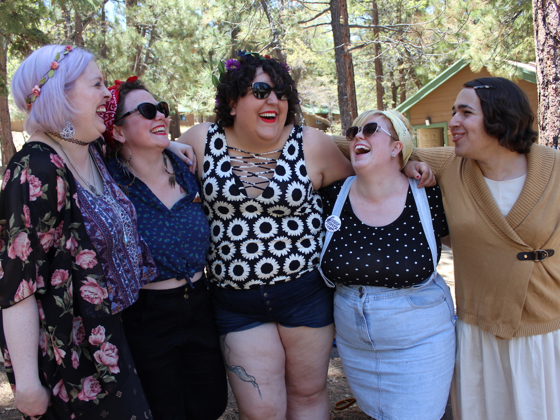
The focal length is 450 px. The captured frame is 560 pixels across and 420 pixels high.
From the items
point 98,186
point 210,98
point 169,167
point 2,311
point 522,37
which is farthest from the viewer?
point 210,98

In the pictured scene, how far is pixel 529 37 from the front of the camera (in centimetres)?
895

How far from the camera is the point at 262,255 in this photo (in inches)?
89.2

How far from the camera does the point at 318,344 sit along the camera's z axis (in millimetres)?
2370

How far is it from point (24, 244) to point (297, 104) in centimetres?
164

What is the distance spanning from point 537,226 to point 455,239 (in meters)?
0.37

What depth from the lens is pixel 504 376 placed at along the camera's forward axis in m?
2.22

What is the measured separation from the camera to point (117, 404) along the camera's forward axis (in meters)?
1.83

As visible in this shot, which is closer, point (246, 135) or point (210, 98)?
point (246, 135)

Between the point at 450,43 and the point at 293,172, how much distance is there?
11.9 meters

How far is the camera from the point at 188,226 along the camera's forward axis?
221cm

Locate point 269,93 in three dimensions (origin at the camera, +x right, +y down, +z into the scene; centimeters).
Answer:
(-5, -61, 234)

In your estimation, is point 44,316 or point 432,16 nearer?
point 44,316

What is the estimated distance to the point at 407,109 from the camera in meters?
15.1

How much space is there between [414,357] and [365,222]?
0.69m

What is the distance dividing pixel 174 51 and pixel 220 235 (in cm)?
1272

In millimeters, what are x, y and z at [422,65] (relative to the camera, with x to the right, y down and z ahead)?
(5783, -5854, 18104)

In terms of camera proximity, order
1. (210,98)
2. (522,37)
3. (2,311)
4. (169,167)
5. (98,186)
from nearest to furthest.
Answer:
1. (2,311)
2. (98,186)
3. (169,167)
4. (522,37)
5. (210,98)

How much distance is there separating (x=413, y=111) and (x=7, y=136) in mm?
11941

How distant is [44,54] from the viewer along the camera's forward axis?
5.83 feet

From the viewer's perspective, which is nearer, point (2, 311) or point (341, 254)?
point (2, 311)

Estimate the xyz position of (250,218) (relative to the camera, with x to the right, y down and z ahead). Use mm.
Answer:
(-150, 44, 2295)

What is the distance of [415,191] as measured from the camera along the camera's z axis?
7.54 ft
